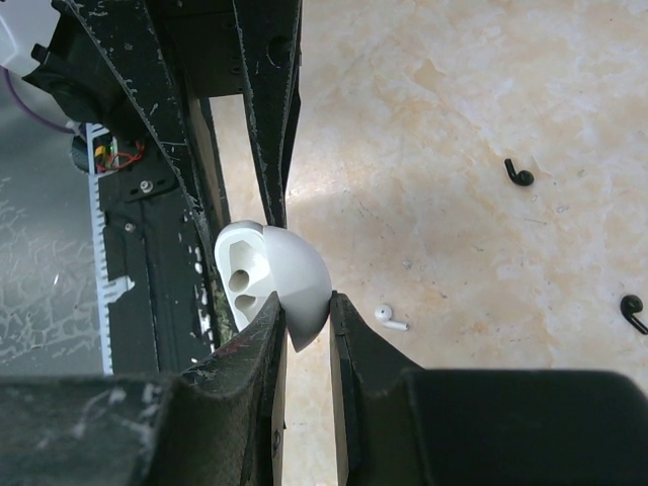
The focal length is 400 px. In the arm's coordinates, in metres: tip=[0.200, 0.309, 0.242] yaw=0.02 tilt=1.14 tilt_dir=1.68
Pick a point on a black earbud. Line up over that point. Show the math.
Black earbud: pixel (631, 303)
Going straight down, the gripper lands at: (314, 300)
Gap right in the picture: about 0.215 m
Gap up in the picture: about 0.020 m
Picture right, in the arm's axes = (cos(yaw), sin(yaw)) = (cos(0.02), sin(0.02)) = (1.000, 0.020)
Picture up, in the arm's axes = (-sin(yaw), cos(yaw)) = (-0.020, 1.000)
Move = gap right * picture right + gap up * picture up = 0.215 * (1.000, 0.020) + 0.020 * (-0.020, 1.000) = (0.215, 0.024) m
New position = tip + move = (0.200, 0.309) + (0.215, 0.024) = (0.415, 0.333) m
Distance to move = sqrt(0.215^2 + 0.024^2) = 0.216 m
Lined up before moving (within 0.02 m)? 0.216 >= 0.02, so no
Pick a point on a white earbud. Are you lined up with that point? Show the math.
White earbud: pixel (383, 313)
Going straight down, the gripper lands at: (314, 300)
Gap right in the picture: about 0.015 m
Gap up in the picture: about 0.017 m (measured parallel to the ground, though from here the point appears below the landing spot)
Picture right, in the arm's axes = (cos(yaw), sin(yaw)) = (cos(0.02), sin(0.02)) = (1.000, 0.020)
Picture up, in the arm's axes = (-sin(yaw), cos(yaw)) = (-0.020, 1.000)
Move = gap right * picture right + gap up * picture up = 0.015 * (1.000, 0.020) + 0.017 * (-0.020, 1.000) = (0.015, 0.017) m
New position = tip + move = (0.200, 0.309) + (0.015, 0.017) = (0.215, 0.326) m
Distance to move = sqrt(0.015^2 + 0.017^2) = 0.023 m
Lined up (within 0.02 m)? 0.023 >= 0.02, so no
